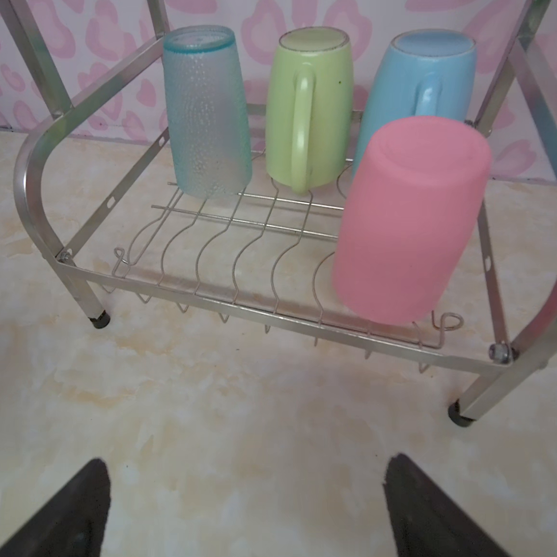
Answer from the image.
Relative to the gripper's fingertips, the more distant of the opaque pink tumbler at 422,175 and the pale blue tumbler at 206,99 is the pale blue tumbler.
The blue mug, when compared with the pale blue tumbler at 206,99 in the photo, sits on the right.
the blue mug is the destination; in depth from the camera, the opaque pink tumbler at 422,175 goes farther
